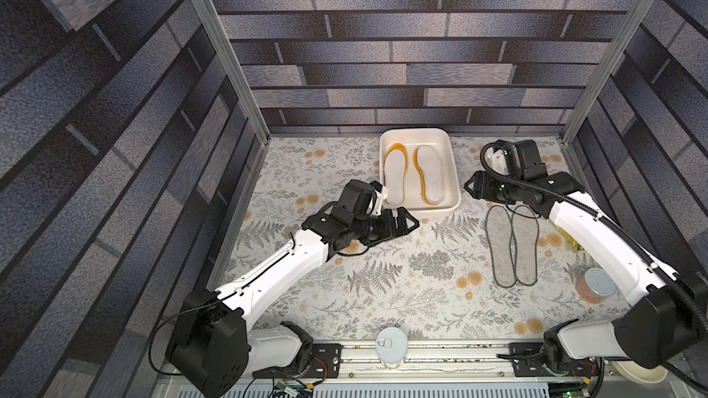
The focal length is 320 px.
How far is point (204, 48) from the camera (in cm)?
90.5
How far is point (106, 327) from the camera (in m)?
0.601
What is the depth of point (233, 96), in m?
1.077
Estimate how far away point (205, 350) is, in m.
0.412
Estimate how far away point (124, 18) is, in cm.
63.2
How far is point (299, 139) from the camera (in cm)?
121.7
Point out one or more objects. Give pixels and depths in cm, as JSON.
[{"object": "aluminium front rail", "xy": [458, 358], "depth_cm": 77.3}]
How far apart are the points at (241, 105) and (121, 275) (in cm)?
64.5
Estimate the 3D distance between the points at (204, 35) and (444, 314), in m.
1.019
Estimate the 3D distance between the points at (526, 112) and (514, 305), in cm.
69.8
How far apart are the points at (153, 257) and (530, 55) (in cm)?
116.9
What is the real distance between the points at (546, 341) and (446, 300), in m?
0.254
